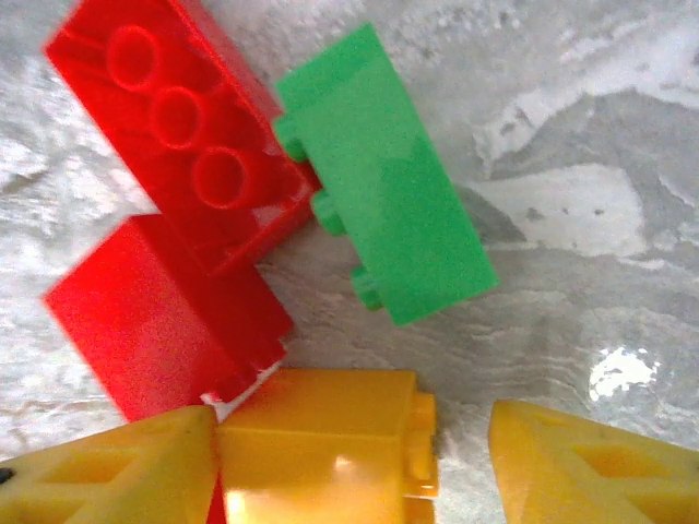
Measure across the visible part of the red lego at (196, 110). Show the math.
True size ≈ 3.5 cm
Opposite edges: (125, 163), (251, 71)
Size in pixels = √((251 - 125)² + (163 - 71)²) = 156 px
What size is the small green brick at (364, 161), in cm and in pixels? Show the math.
True size ≈ 4.7 cm
Opposite edges: (314, 59), (438, 310)
Size in pixels = √((438 - 314)² + (310 - 59)²) = 280 px
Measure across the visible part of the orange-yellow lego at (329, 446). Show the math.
True size ≈ 4.3 cm
Opposite edges: (220, 446), (430, 446)
Size in pixels = 430 - 220 = 210 px
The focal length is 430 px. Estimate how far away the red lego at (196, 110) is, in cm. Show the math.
Distance from the camera = focal length · true size / size in pixels = 430 · 3.5 / 156 = 9.6 cm
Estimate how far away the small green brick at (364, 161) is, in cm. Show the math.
Distance from the camera = focal length · true size / size in pixels = 430 · 4.7 / 280 = 7.2 cm
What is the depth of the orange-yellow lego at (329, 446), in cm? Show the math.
Distance from the camera = focal length · true size / size in pixels = 430 · 4.3 / 210 = 8.8 cm
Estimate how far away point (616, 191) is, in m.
0.090
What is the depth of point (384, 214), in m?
0.071
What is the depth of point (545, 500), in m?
0.069
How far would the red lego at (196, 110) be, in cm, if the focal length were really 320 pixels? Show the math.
Distance from the camera = focal length · true size / size in pixels = 320 · 3.5 / 156 = 7.2 cm
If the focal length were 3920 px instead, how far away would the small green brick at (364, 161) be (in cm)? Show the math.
Distance from the camera = focal length · true size / size in pixels = 3920 · 4.7 / 280 = 65.8 cm
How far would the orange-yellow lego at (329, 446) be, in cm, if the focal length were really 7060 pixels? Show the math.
Distance from the camera = focal length · true size / size in pixels = 7060 · 4.3 / 210 = 144.6 cm
